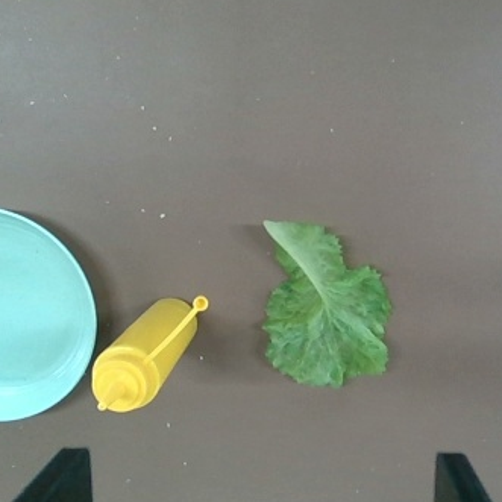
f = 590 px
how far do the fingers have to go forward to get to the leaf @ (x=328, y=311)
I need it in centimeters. Around 36.0 centimeters to go.
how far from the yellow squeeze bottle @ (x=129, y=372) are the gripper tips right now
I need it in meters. That's about 0.254 meters.
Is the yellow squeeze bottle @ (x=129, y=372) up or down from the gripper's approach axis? The gripper should go down.
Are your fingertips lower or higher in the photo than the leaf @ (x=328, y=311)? In the photo, the fingertips appear lower than the leaf @ (x=328, y=311).
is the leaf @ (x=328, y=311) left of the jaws no
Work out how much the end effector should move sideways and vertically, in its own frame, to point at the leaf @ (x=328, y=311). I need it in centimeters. It's 3.3 centimeters right and 3.4 centimeters down in the gripper's frame.
